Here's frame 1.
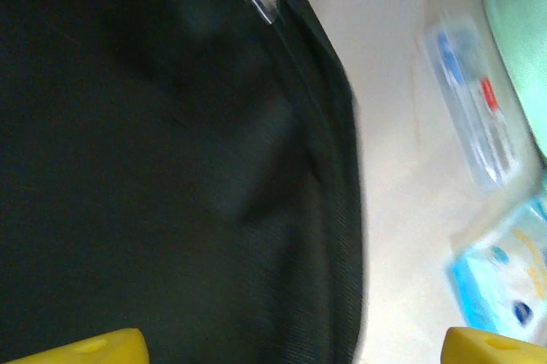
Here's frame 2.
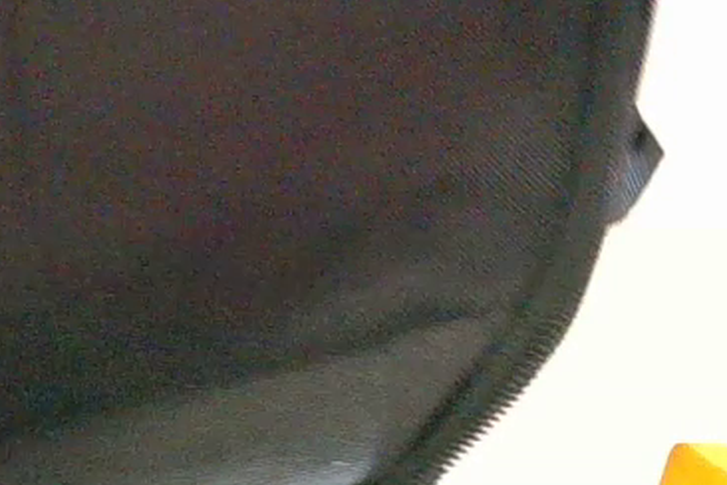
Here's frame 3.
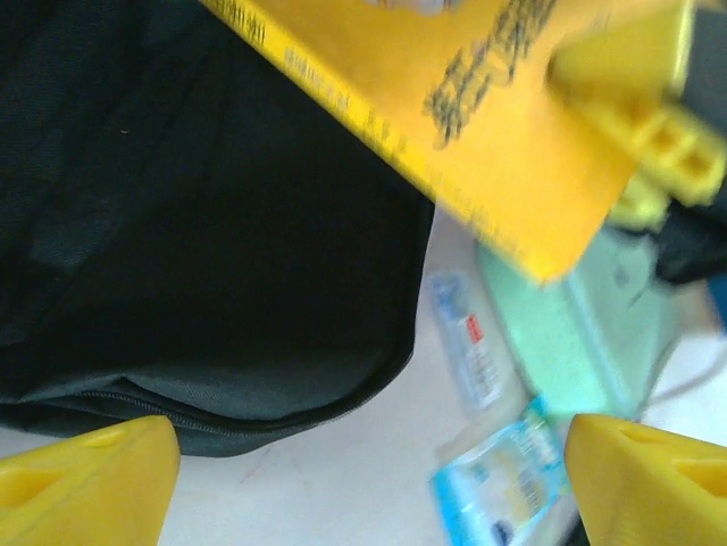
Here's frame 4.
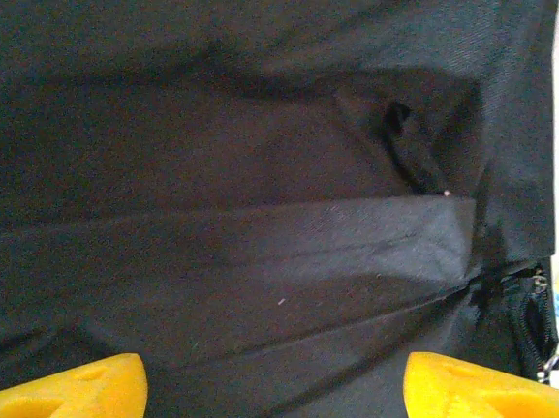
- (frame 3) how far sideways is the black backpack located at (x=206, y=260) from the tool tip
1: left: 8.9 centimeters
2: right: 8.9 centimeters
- 1
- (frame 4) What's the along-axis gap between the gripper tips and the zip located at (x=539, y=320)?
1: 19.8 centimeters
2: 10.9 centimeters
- 2
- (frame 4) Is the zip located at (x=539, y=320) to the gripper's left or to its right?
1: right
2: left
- 1
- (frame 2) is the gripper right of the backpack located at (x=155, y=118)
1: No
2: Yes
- 2
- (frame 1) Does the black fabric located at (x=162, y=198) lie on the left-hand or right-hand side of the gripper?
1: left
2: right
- 1
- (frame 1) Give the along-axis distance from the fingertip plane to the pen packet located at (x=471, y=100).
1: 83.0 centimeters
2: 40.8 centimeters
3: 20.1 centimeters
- 3
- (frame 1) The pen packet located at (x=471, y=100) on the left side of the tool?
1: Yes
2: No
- 2
